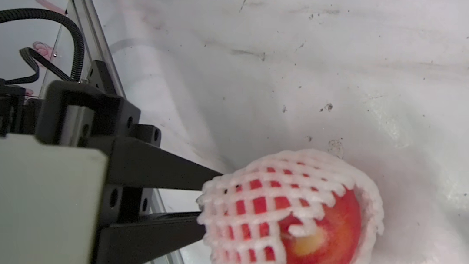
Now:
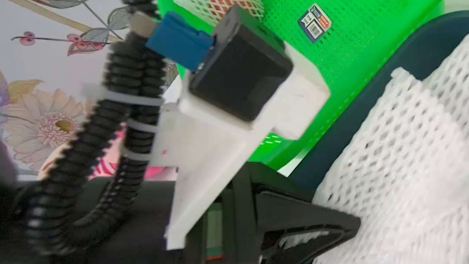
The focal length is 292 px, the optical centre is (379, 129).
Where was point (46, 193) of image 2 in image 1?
moved
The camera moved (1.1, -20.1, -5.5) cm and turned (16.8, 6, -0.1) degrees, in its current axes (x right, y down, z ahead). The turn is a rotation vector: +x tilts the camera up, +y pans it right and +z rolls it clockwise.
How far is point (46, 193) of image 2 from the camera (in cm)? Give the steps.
Match in image 1: it moved, so can't triangulate
Depth by eye ≈ 9.6 cm
